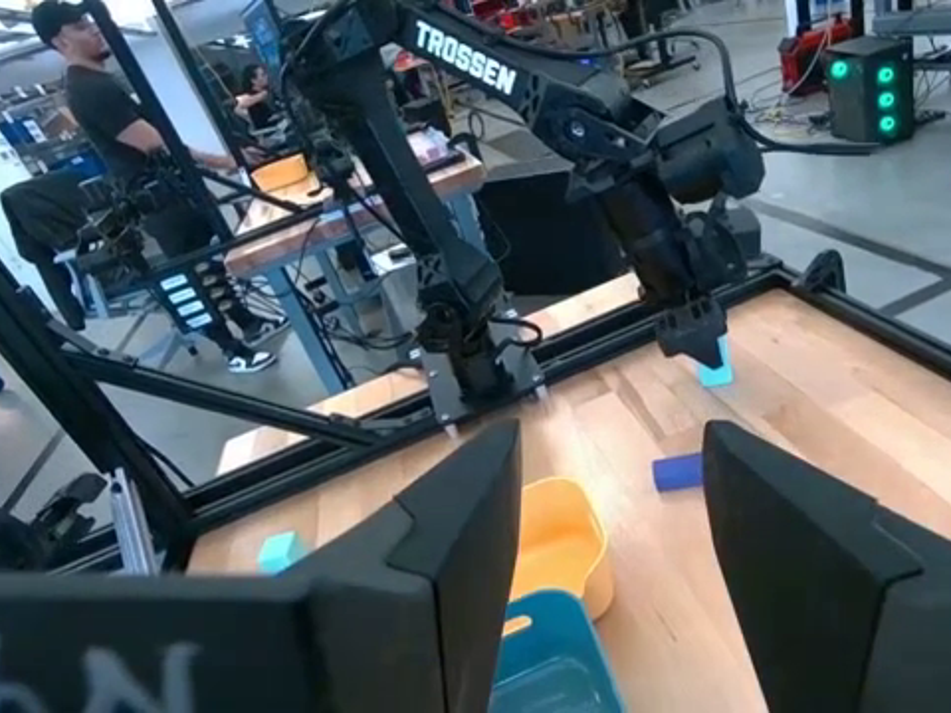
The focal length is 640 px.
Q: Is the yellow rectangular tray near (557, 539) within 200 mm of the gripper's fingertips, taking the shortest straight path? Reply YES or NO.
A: NO
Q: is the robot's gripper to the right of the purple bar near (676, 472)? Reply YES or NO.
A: NO
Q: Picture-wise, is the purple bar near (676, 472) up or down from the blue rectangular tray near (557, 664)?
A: up
